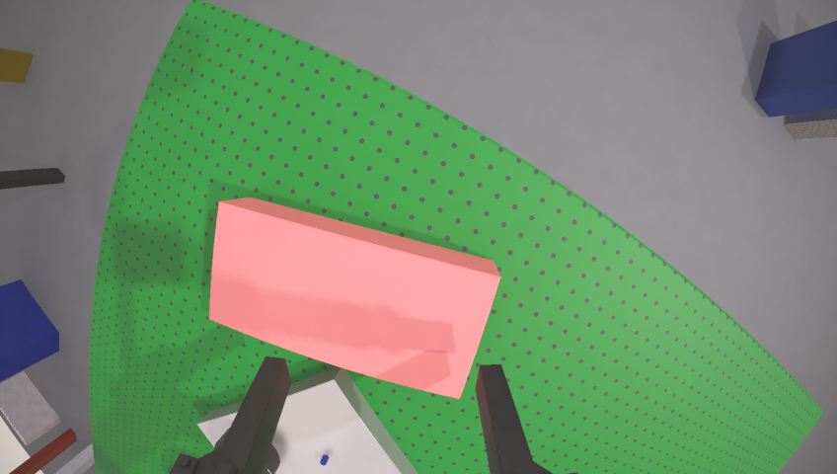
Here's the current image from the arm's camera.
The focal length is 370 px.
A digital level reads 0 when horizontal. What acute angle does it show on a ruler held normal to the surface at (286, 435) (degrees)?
90 degrees
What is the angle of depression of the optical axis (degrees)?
79 degrees
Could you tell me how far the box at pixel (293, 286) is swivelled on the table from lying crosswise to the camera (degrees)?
14 degrees
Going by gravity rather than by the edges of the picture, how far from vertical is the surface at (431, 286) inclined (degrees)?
90 degrees
